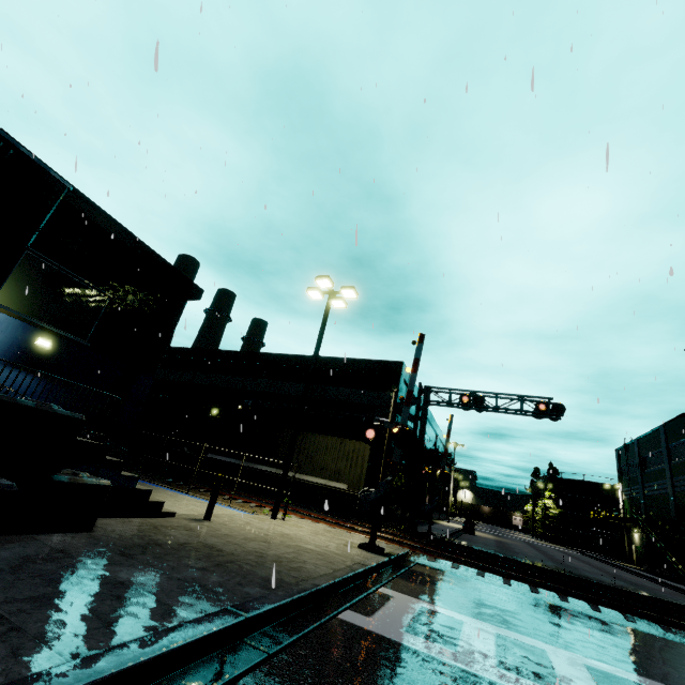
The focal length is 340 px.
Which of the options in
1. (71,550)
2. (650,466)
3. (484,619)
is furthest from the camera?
(650,466)

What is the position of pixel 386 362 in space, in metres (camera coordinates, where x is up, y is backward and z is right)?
(-1.50, -26.02, 3.37)

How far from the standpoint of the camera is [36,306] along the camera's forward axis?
1430cm

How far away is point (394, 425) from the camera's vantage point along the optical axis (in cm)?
1195

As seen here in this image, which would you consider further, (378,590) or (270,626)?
(378,590)

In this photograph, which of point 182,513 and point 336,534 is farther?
point 336,534

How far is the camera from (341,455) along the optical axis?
1958 cm

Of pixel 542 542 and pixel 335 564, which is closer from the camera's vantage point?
pixel 335 564

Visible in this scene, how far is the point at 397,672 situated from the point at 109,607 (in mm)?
3426

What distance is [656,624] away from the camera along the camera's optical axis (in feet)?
32.3

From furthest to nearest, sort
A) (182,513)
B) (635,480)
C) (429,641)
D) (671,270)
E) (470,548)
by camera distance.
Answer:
1. (635,480)
2. (470,548)
3. (182,513)
4. (429,641)
5. (671,270)

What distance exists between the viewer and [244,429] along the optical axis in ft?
74.2

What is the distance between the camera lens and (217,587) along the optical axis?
4.85 meters

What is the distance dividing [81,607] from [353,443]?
16763mm

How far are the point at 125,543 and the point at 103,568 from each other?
1.46 meters

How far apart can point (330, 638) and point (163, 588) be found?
2.34 m

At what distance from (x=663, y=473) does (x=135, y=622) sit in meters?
51.6

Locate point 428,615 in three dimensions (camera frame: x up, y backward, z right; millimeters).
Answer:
(-5277, -6609, 1663)

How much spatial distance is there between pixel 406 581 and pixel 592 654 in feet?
12.9

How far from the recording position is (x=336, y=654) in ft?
14.1

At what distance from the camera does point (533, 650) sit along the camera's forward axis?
606cm

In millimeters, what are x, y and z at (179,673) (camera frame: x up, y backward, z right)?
(-3032, -3135, -1494)

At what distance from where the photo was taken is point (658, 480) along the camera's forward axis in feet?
126
